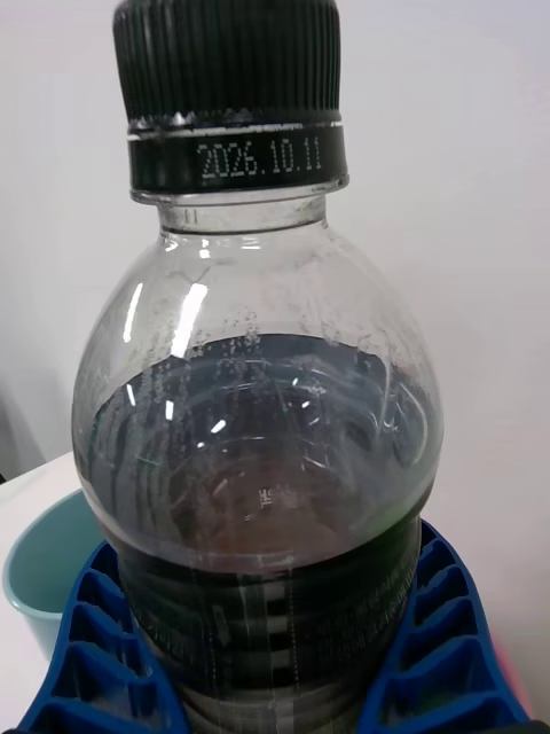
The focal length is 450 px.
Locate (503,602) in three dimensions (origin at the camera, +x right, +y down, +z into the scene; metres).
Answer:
(0.177, 0.176, 0.337)

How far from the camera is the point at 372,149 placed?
28.3 cm

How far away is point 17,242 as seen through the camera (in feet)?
2.611

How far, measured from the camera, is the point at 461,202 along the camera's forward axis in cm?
25.8

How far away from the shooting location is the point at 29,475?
90.6 cm

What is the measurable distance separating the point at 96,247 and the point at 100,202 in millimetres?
68

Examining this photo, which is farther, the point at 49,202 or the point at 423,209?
the point at 49,202

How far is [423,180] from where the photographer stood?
10.55 inches

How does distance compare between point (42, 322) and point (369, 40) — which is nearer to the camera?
point (369, 40)

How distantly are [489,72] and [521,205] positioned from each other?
69 mm

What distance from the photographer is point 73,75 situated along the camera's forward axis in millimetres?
494

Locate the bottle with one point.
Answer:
(258, 459)

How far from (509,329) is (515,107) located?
11.7 centimetres

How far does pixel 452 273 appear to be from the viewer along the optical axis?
0.275 meters

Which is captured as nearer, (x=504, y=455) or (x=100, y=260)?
(x=504, y=455)

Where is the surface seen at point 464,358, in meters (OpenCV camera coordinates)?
(0.125, -0.008, 0.289)

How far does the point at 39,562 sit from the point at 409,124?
1.342 feet

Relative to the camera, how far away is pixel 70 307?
0.734 meters
